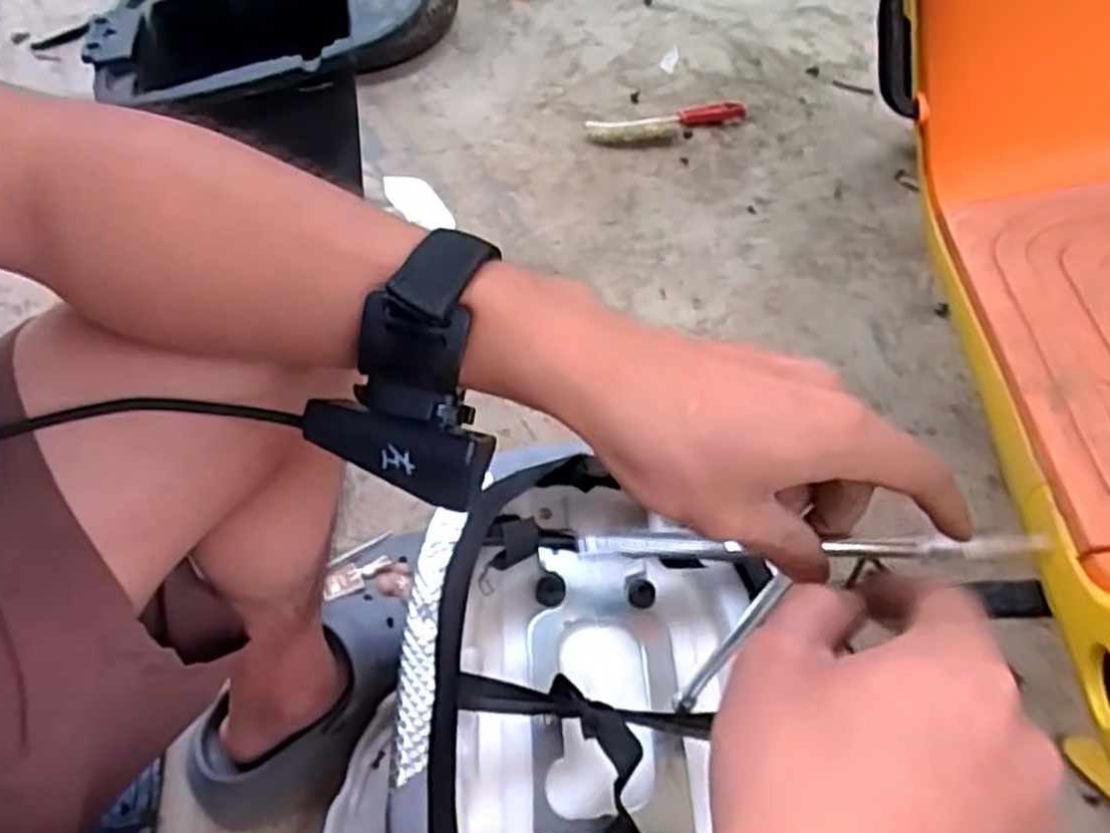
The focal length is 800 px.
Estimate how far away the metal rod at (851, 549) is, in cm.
30.9
